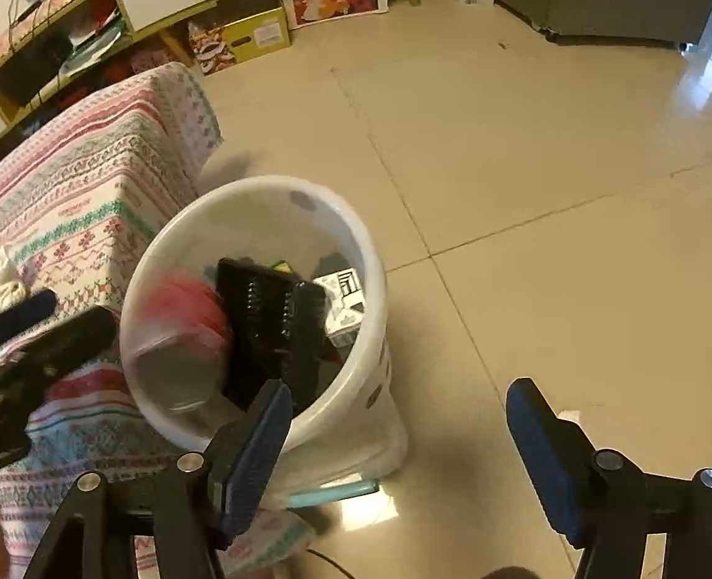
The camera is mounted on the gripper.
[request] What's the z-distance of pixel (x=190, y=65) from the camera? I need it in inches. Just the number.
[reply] 37.5
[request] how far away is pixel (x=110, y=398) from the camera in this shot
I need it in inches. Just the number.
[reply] 7.9
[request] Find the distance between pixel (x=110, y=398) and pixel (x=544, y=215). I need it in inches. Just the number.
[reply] 24.9
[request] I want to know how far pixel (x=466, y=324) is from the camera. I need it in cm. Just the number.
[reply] 51.3
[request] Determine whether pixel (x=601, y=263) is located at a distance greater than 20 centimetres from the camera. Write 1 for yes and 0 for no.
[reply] 1
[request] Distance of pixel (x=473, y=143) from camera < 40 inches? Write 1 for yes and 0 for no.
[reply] 1
